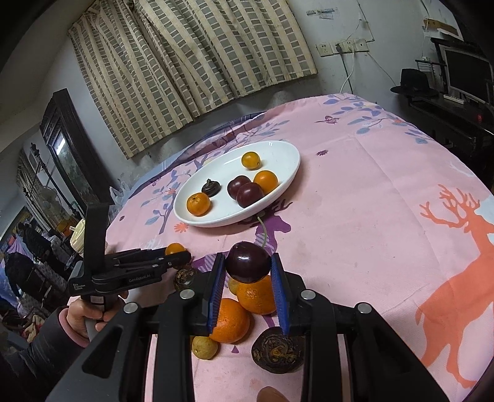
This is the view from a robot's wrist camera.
1. Which would a lidar pulse from the camera bounce back from sooner: the dark purple fruit @ <247, 264> or the dark cherry @ <249, 193>?
the dark purple fruit
2. Poking the pink cloth @ <350, 225> so it moves away from the image's vertical centre line: left or right side?
left
3. If a marble started at the pink cloth @ <350, 225> and rolled straight toward the left edge of the photo, would it cross the photo's centre line?
yes
4. Reading the photo as a north-up map, which of the dark purple fruit @ <247, 264> or the small yellow fruit @ <204, 348> would you reach first when walking in from its northern edge?
the dark purple fruit
5. If a photographer sorted just the dark purple fruit @ <247, 264> and the dark cherry @ <249, 193> into near and far layers, would the dark cherry @ <249, 193> go in the background or the foreground?
the background
6. If the photo were a map with north at the top, would the small yellow fruit @ <204, 348> be north of the dark cherry @ <249, 193>?
no
